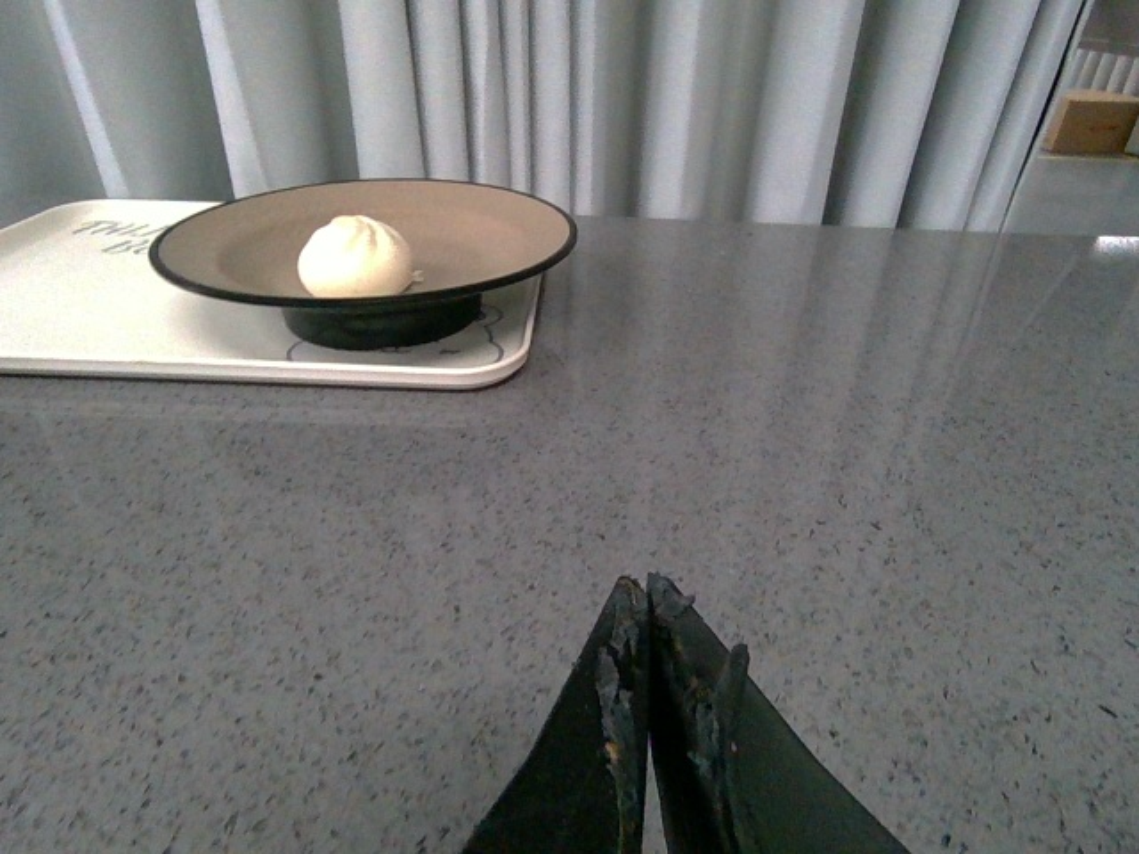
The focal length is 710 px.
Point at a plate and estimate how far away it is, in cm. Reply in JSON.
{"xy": [481, 239], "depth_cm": 45.2}
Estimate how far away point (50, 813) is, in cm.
16.9
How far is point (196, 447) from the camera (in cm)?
30.7
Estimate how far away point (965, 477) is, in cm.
29.8
